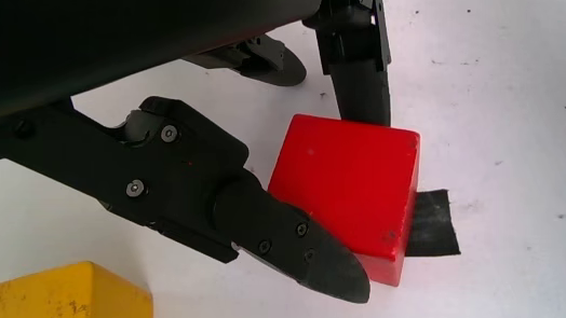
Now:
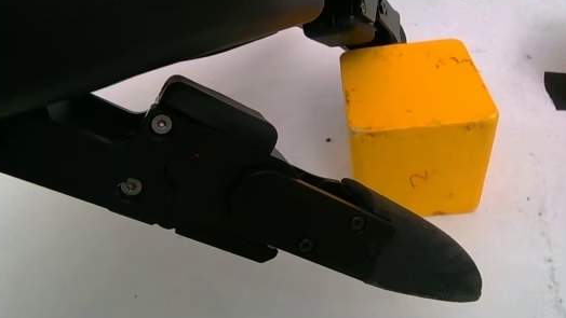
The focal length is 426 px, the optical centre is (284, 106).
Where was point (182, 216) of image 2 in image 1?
on the gripper
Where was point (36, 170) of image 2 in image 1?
on the gripper
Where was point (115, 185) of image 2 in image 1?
on the gripper
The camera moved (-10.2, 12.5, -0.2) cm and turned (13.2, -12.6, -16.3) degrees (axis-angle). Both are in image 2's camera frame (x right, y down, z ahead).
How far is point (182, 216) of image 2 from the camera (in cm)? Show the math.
In image 1: it moves with the camera, so can't triangulate
Estimated depth ≈ 8.6 cm
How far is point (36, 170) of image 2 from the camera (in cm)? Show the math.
In image 1: it moves with the camera, so can't triangulate
Estimated depth ≈ 7.3 cm
